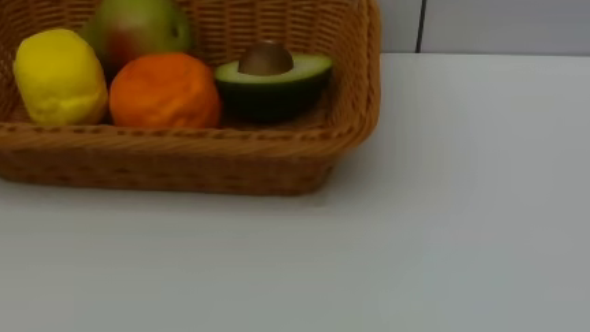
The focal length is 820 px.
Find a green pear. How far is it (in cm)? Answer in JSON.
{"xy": [137, 22], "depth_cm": 56.7}
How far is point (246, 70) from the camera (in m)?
0.567
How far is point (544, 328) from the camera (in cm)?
47.7
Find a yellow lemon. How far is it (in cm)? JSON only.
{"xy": [59, 73], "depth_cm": 54.7}
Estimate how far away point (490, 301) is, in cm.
49.3
